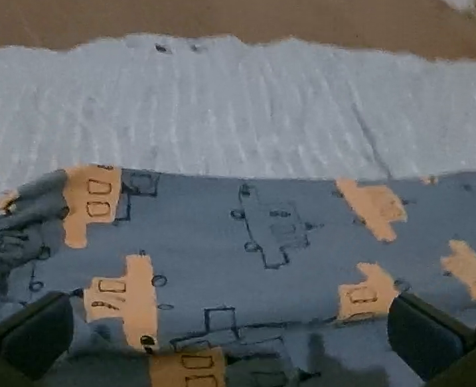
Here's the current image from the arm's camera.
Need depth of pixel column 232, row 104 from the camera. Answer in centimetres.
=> Around 48.8 cm
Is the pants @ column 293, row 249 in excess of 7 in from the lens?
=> Yep
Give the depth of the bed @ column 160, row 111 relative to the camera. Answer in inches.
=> Around 18.3 in
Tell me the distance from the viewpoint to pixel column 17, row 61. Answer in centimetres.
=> Around 55.5 cm
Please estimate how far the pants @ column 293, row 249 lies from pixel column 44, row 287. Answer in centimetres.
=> Around 15.7 cm
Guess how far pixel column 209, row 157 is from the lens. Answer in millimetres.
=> Around 414 mm
